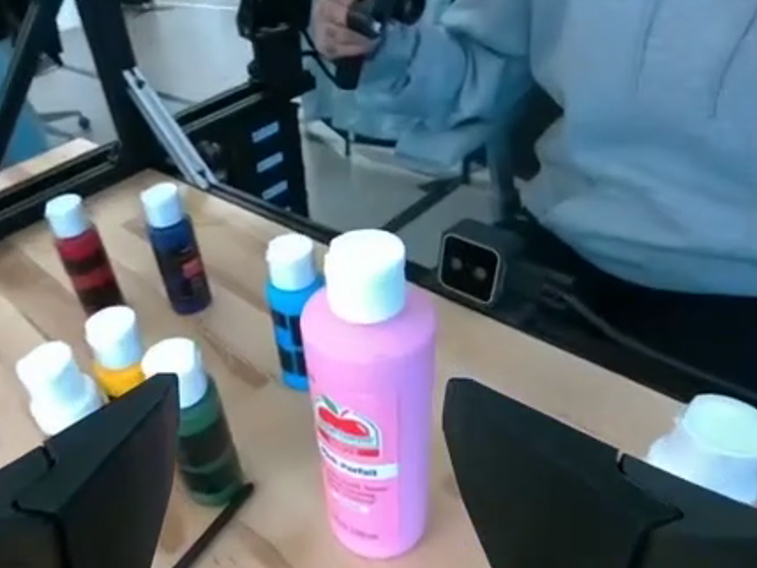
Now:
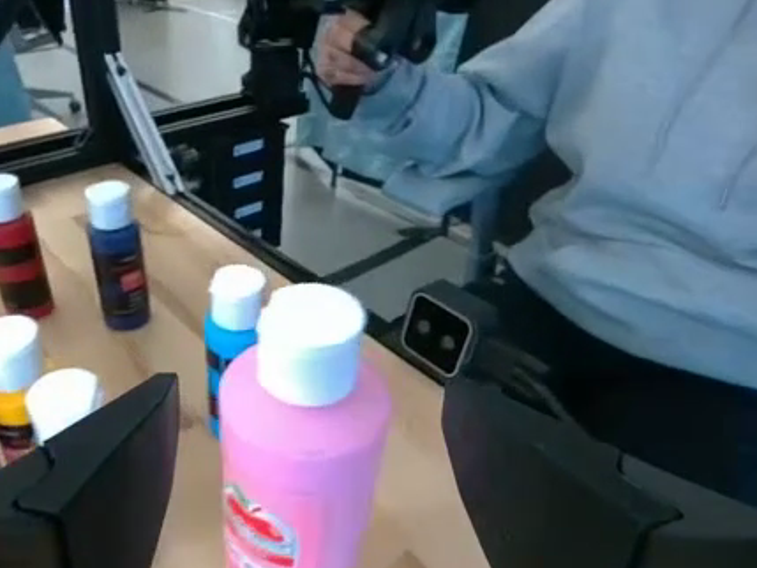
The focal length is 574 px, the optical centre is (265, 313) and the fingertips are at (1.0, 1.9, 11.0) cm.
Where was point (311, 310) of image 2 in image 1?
[362, 247]
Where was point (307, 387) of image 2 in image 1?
[369, 306]
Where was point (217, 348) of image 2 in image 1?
[281, 308]
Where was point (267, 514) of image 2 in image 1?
[353, 414]
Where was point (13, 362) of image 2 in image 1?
[120, 343]
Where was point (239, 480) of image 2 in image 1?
[327, 391]
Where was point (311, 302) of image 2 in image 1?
[361, 241]
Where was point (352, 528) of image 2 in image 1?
[420, 419]
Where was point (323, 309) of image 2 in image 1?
[372, 245]
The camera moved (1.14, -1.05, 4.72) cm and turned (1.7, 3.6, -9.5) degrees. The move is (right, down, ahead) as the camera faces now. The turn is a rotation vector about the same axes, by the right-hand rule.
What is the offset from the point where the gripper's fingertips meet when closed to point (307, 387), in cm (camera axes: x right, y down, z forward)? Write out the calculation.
Same point in image 1: (369, 306)
Lens distortion: small
Without the rotation = (369, 306) rotated by (-1.7, -3.6, 9.5) degrees = (331, 337)
Disparity in y = 337 - 387 = -50 px
Pixels from centre = 337 - 313 = 24 px
Depth = (focal length × move down - pixels from centre × move ahead) / disparity = (574 × (-1.05) - 24 × 4.72) / (-50) = (-602.7 - 113.28) / (-50) = -715.98 / (-50) = 14.3 cm
Right of the camera = (x - centre x) × depth / focal length = (307 - 265) × 14.3 / 574 = 1.0 cm
Down from the camera = (y - centre y) × depth / focal length = (387 - 313) × 14.3 / 574 = 1.8 cm
From the fingertips = (right, down, depth) - fingertips = (1.0, 1.8, 14.3) - (1.0, 1.9, 11.0) = (0.0, -0.1, 3.3) cm
Between the fingers? no
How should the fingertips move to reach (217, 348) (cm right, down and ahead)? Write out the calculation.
Same point in image 1: (281, 308)
Lens distortion: small
Without the rotation = (281, 308) rotated by (-1.7, -3.6, 9.5) degrees = (244, 325)
Disparity in x = 244 - 217 = 27 px
Pixels from centre = 244 - 265 = -21 px
Depth = (focal length × move right - pixels from centre × move ahead) / disparity = (574 × 1.14 - (-21) × 4.72) / 27 = (654.36 - (-99.12)) / 27 = 753.48 / 27 = 27.9 cm
Right of the camera = (x - centre x) × depth / focal length = (217 - 265) × 27.9 / 574 = -2.3 cm
Down from the camera = (y - centre y) × depth / focal length = (348 - 313) × 27.9 / 574 = 1.7 cm
From the fingertips = (right, down, depth) - fingertips = (-2.3, 1.7, 27.9) - (1.0, 1.9, 11.0) = (-3.3, -0.2, 16.9) cm
Between the fingers? no
